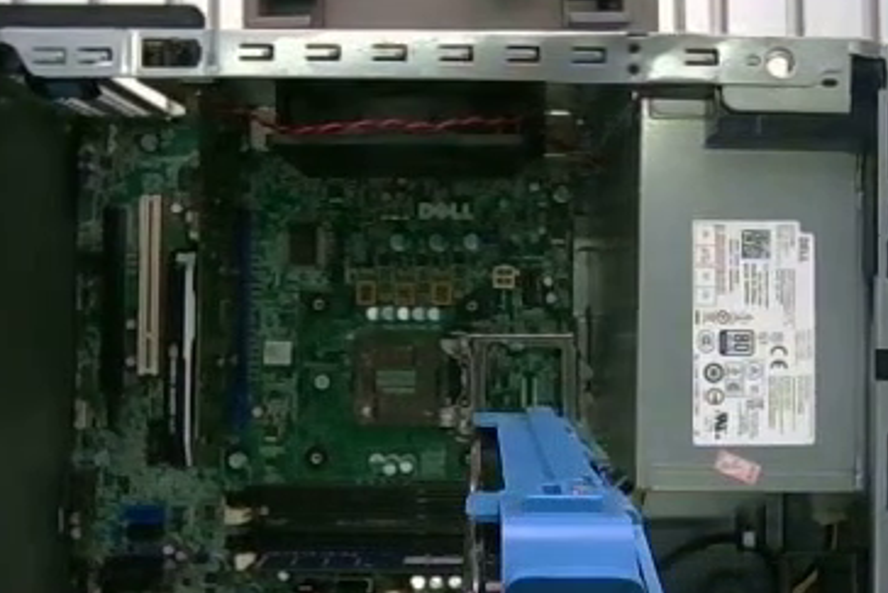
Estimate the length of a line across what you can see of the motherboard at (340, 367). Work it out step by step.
Real size ≈ 24.3 cm
Opposite edges: (78, 360), (580, 374)
Size in pixels = sqrt((580 - 78)^2 + (374 - 360)^2) = 502 px
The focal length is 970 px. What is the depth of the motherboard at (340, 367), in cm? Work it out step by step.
Distance = focal length * real size / size in pixels = 970 * 24.3 / 502 = 47.0 cm
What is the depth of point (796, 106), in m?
0.324
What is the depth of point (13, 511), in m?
0.388
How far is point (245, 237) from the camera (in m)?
0.467
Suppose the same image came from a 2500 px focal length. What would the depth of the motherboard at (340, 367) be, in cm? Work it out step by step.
Distance = focal length * real size / size in pixels = 2500 * 24.3 / 502 = 121.0 cm
